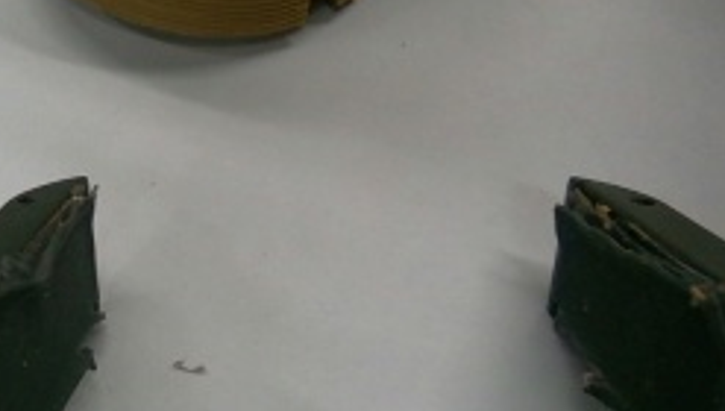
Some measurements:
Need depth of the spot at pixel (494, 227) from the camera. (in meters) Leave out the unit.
0.119
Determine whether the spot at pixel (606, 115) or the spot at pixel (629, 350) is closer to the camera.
spot at pixel (629, 350)
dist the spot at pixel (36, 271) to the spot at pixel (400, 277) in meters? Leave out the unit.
0.062
